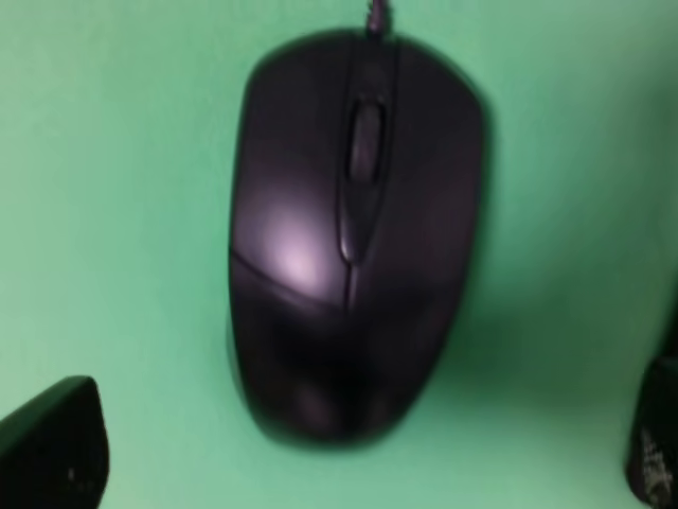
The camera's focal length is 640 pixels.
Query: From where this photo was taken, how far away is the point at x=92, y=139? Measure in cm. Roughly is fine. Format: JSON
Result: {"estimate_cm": 17}
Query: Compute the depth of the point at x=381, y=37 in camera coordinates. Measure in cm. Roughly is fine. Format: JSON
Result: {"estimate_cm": 15}
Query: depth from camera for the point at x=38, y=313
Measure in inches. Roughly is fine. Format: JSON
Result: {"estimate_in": 7}
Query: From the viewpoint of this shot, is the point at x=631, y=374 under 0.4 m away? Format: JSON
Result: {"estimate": true}
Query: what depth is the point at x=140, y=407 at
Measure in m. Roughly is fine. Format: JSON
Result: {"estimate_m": 0.19}
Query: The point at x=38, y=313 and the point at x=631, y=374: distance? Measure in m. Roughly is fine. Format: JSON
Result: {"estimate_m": 0.17}
